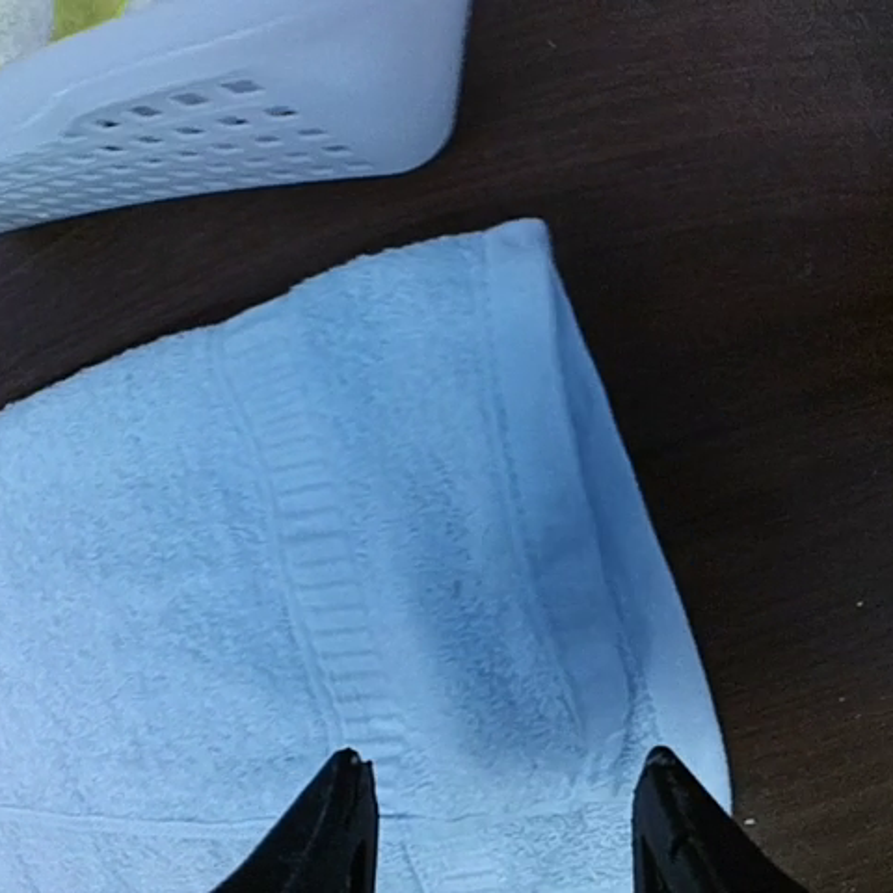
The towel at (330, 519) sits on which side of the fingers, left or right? For the towel at (330, 519), it's left.
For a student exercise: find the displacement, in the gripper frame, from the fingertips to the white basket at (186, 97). 5.3 centimeters left, 10.5 centimeters up and 4.1 centimeters forward, relative to the hand.
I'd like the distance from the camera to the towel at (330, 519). Maybe 14.8 centimeters.
